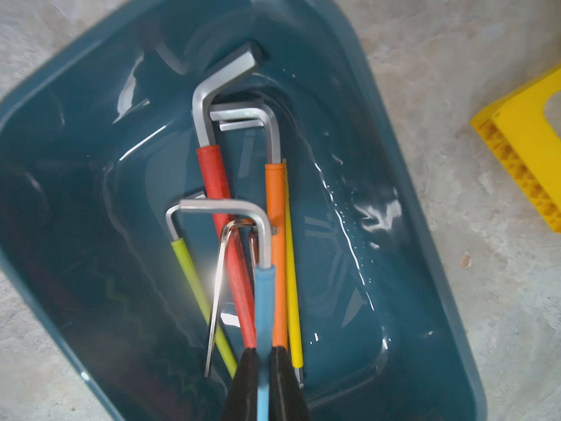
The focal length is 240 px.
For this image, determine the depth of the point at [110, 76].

8.9 cm

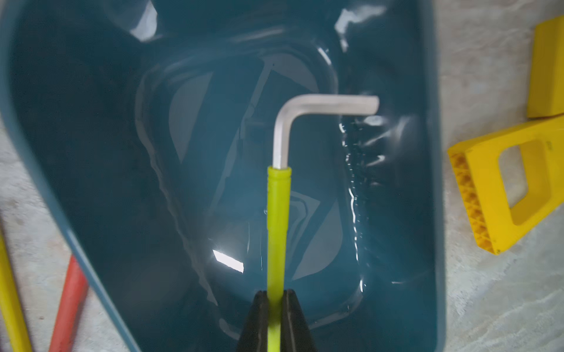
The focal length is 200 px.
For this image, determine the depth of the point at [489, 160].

14.2 cm

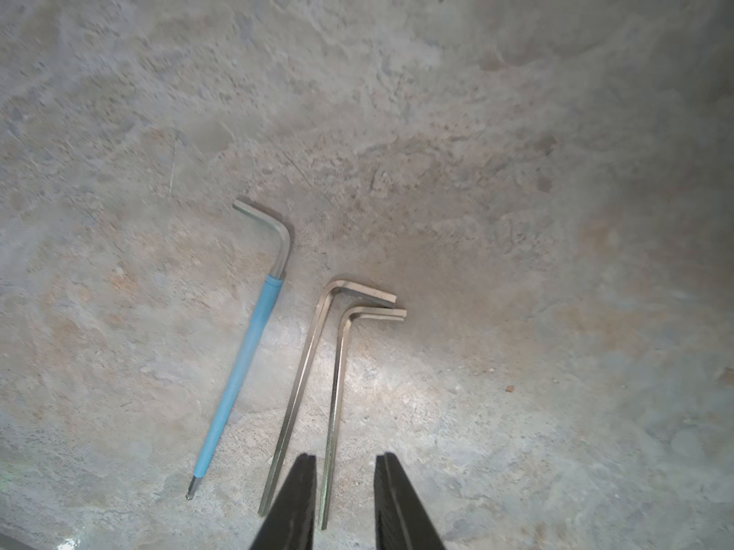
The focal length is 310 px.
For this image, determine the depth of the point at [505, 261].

13.0 cm

